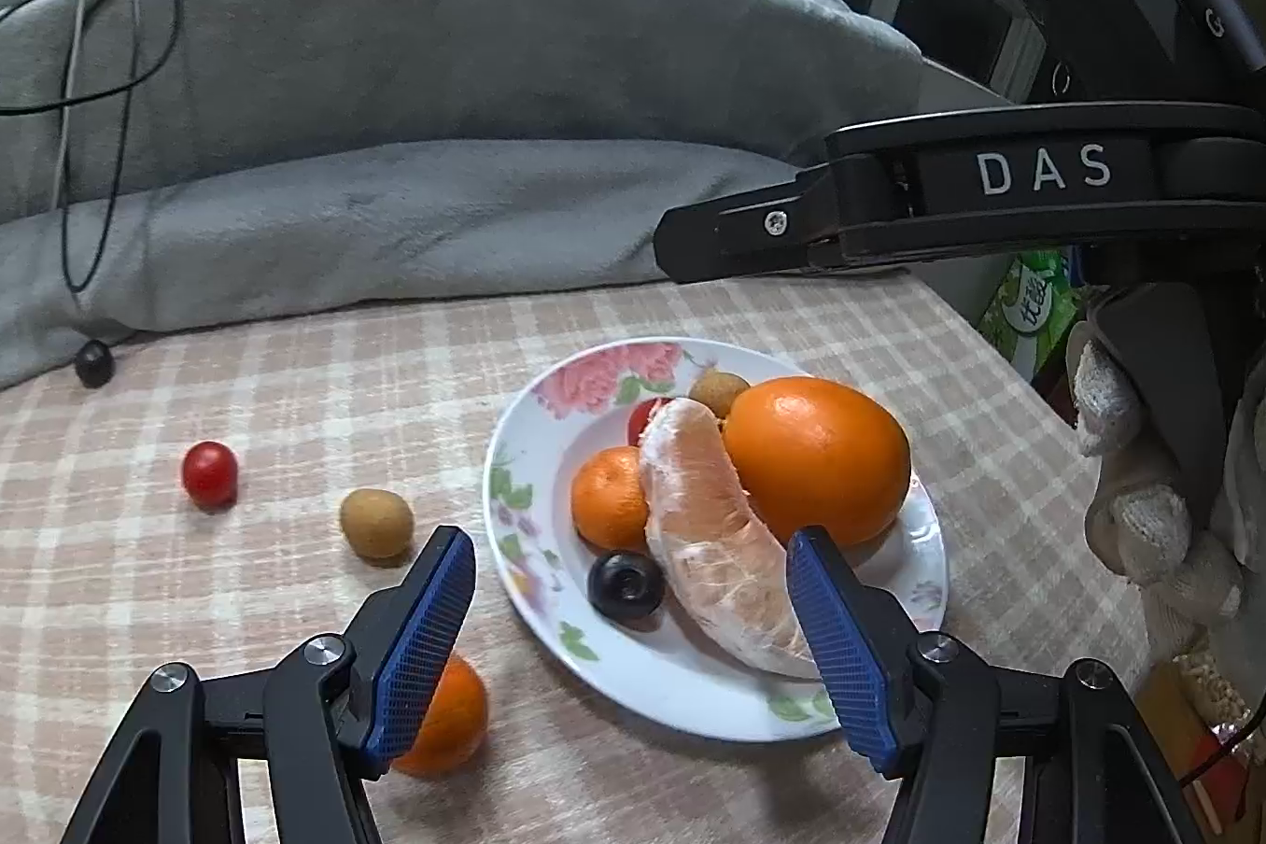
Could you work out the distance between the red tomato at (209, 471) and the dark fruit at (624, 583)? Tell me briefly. Somewhere around 159 millimeters.
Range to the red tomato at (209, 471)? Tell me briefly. 172 millimeters or so.
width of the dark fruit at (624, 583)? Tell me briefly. I'd say 24 millimeters.
